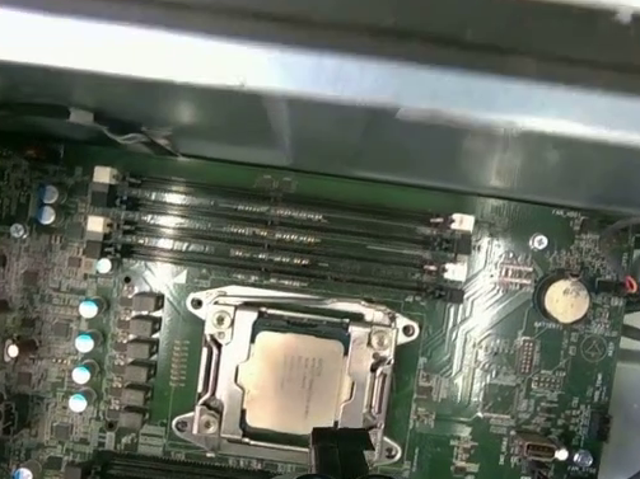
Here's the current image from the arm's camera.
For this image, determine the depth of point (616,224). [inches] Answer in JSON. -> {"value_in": 8.8}
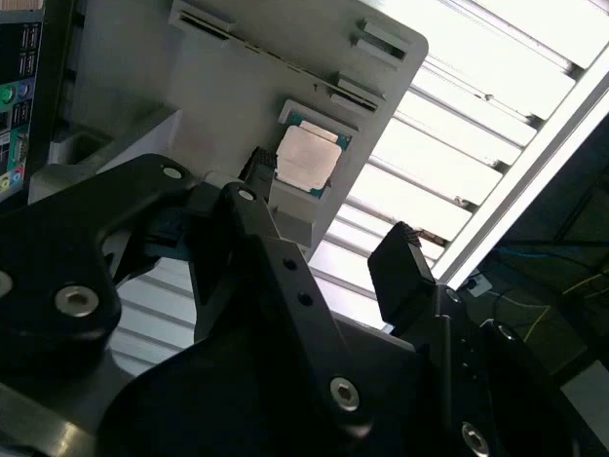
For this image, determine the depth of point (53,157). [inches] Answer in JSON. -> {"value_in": 10.3}
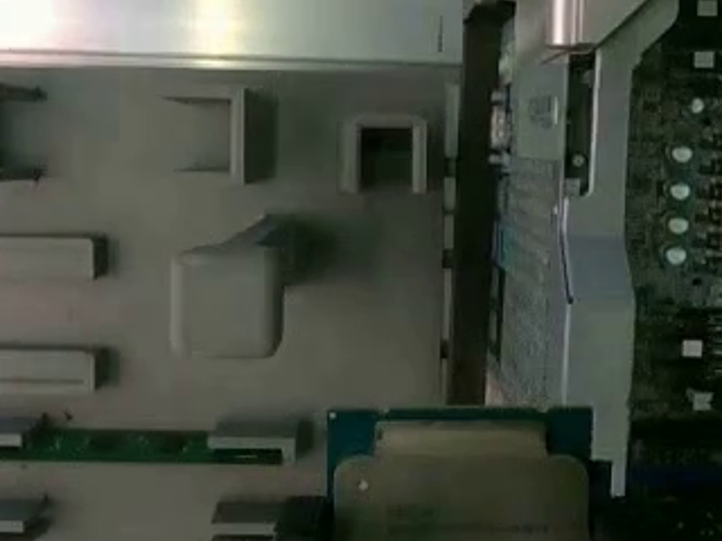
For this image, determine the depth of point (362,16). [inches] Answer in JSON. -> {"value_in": 14.7}
